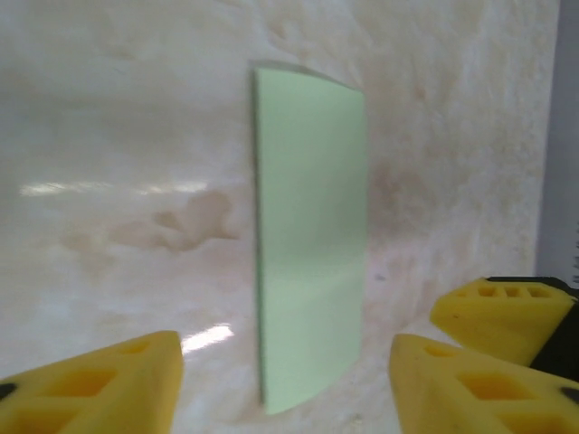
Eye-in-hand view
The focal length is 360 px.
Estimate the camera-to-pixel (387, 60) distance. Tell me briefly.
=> The camera is separated from pixel (387, 60) by 25.6 cm.
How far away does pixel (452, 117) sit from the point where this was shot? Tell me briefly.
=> The distance between the lens and pixel (452, 117) is 33.1 cm.
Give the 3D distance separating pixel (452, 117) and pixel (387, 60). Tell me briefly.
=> distance from pixel (452, 117) to pixel (387, 60) is roughly 11.5 cm
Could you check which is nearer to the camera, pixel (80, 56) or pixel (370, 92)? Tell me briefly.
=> Of pixel (80, 56) and pixel (370, 92), the one in front from the camera's view is pixel (80, 56).
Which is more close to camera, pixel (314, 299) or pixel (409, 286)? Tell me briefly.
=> Of pixel (314, 299) and pixel (409, 286), the lower depth value goes to pixel (314, 299).
